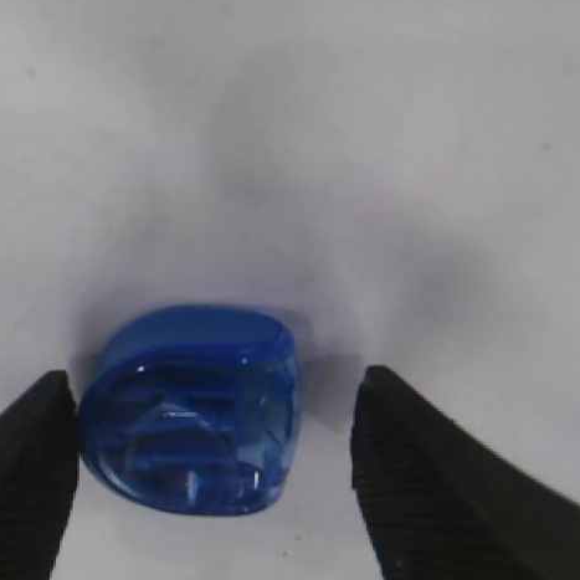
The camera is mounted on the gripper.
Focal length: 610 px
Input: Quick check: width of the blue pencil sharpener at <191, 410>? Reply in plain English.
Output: That'd be about 1.6 inches.
